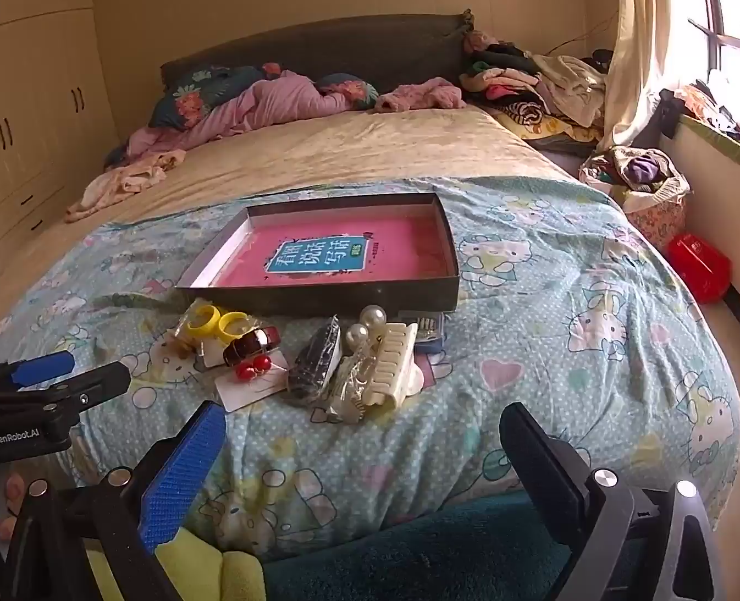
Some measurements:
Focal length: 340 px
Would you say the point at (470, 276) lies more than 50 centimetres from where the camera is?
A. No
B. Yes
A. No
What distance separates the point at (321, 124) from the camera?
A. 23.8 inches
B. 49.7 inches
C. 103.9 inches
B. 49.7 inches
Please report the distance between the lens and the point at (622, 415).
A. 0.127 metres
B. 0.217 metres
B. 0.217 metres
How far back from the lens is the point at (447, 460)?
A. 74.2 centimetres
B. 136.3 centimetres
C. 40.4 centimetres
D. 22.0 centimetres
D. 22.0 centimetres
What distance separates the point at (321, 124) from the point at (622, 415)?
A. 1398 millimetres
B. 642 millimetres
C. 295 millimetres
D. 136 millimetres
A. 1398 millimetres
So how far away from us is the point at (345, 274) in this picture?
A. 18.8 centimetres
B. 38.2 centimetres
B. 38.2 centimetres
